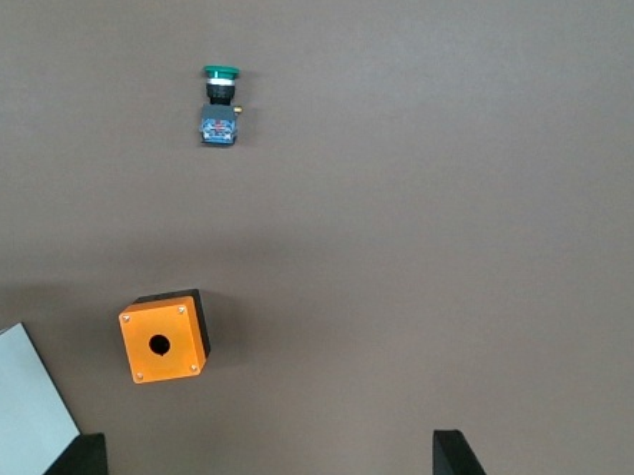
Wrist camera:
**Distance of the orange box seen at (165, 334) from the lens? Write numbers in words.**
fifty-seven centimetres

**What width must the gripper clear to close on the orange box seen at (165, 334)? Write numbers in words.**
eight centimetres

